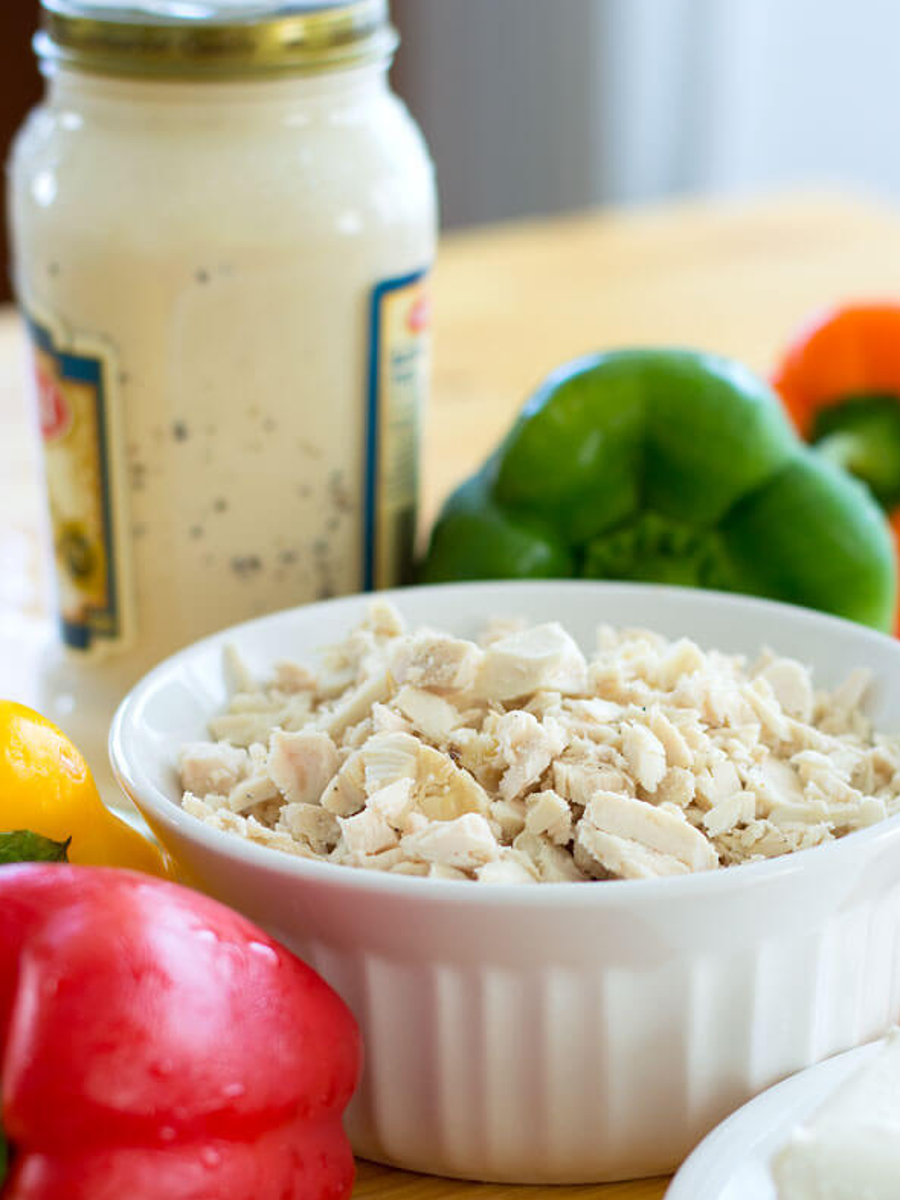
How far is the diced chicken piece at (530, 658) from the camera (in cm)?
90.1
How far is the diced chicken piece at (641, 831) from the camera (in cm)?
87.2
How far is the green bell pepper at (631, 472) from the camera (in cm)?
102.3
